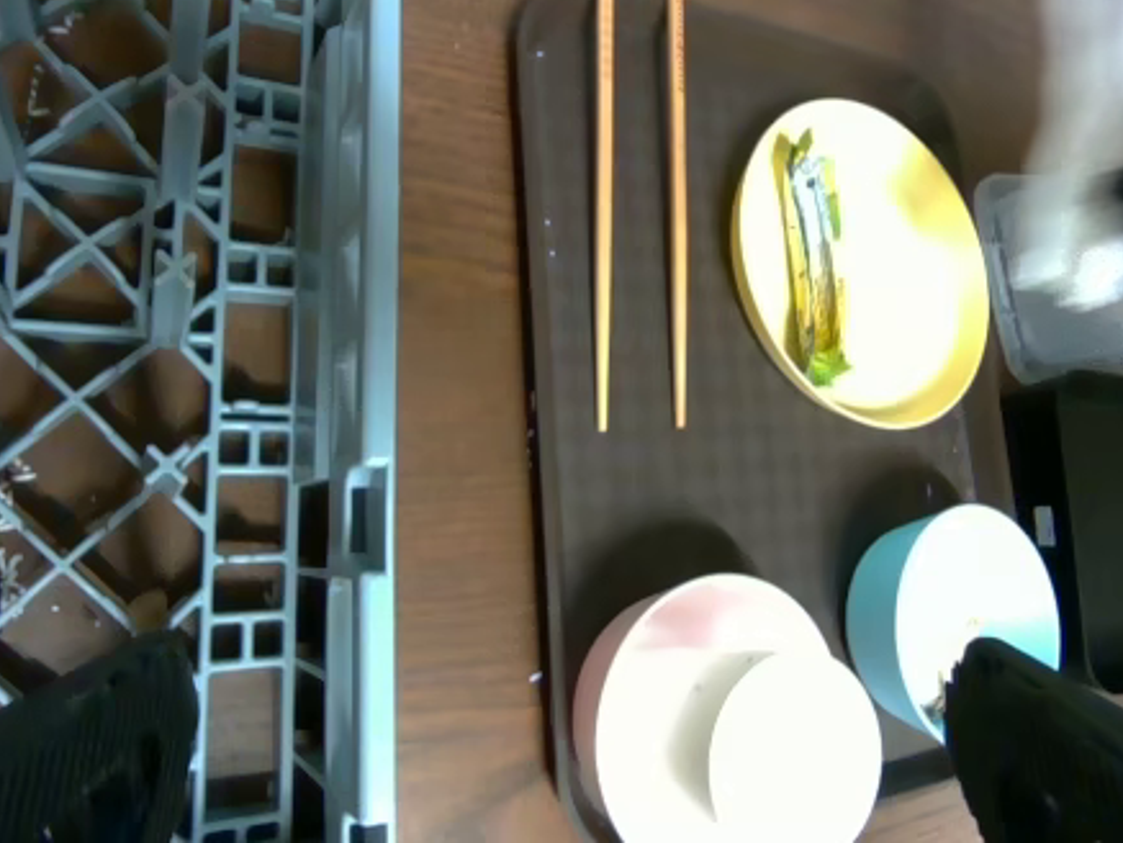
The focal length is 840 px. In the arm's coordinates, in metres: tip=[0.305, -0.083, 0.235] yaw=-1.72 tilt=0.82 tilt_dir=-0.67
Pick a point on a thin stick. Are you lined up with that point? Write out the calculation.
Thin stick: pixel (605, 227)
Going straight down, the gripper lands at: (259, 605)
Error right in the image ≈ 0.139 m
Error up in the image ≈ 0.172 m
Image right, in the arm's axes = (cos(yaw), sin(yaw)) = (cos(-1.72), sin(-1.72)) = (-0.149, -0.989)
Image up, in the arm's axes = (-sin(yaw), cos(yaw)) = (0.989, -0.149)
Move = error right × image right + error up × image up = 0.139 × (-0.149, -0.989) + 0.172 × (0.989, -0.149) = (0.149, -0.163) m
Goal = tip + move = (0.305, -0.083) + (0.149, -0.163) = (0.454, -0.246) m
Distance to move = √(0.149² + (-0.163)²) = 0.221 m
Lined up (within 0.02 m)? 0.221 ≥ 0.02, so no
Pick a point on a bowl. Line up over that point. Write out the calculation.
Bowl: pixel (954, 584)
Going straight down, the gripper lands at: (259, 605)
Error right in the image ≈ 0.334 m
Error up in the image ≈ 0.009 m
Image right, in the arm's axes = (cos(yaw), sin(yaw)) = (cos(-1.72), sin(-1.72)) = (-0.149, -0.989)
Image up, in the arm's axes = (-sin(yaw), cos(yaw)) = (0.989, -0.149)
Move = error right × image right + error up × image up = 0.334 × (-0.149, -0.989) + 0.009 × (0.989, -0.149) = (-0.041, -0.332) m
Goal = tip + move = (0.305, -0.083) + (-0.041, -0.332) = (0.264, -0.415) m
Distance to move = √((-0.041)² + (-0.332)²) = 0.335 m
Already lined up (within 0.02 m)? 0.335 ≥ 0.02, so no
